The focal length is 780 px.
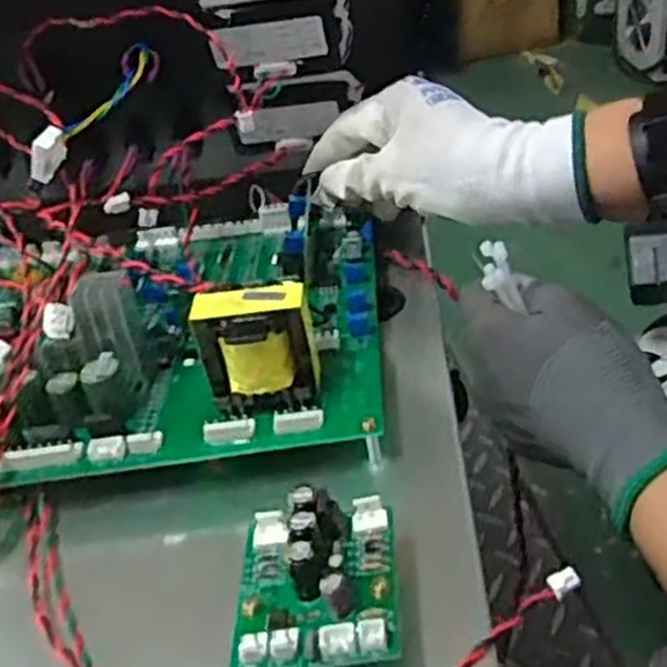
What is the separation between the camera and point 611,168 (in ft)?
1.149

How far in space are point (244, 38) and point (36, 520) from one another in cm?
24.4

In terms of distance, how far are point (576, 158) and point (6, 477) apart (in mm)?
281

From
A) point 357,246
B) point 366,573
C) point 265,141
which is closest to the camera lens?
point 366,573

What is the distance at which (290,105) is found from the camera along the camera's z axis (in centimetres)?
44.0

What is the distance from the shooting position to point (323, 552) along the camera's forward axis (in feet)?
0.898

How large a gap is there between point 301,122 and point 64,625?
10.77 inches

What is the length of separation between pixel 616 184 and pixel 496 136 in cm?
6.5

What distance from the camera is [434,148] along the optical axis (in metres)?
0.384

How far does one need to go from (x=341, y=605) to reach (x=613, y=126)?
0.775 ft

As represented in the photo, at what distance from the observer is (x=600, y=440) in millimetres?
319

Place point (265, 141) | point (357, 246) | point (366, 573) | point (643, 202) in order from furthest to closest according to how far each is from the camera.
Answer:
point (265, 141) → point (357, 246) → point (643, 202) → point (366, 573)

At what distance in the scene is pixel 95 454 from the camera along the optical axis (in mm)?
344

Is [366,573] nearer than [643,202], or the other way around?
[366,573]

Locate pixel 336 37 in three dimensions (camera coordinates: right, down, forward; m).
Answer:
(0.002, -0.163, 0.410)

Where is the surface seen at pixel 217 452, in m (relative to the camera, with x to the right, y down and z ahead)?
(-0.045, 0.044, 0.339)

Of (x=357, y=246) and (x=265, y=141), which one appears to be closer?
(x=357, y=246)

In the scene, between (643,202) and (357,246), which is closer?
(643,202)

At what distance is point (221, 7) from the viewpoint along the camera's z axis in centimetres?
39.9

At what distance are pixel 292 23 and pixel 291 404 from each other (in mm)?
198

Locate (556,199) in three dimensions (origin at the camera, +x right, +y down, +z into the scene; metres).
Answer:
(0.109, -0.066, 0.365)

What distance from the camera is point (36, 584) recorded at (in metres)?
0.324

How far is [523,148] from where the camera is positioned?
368 millimetres
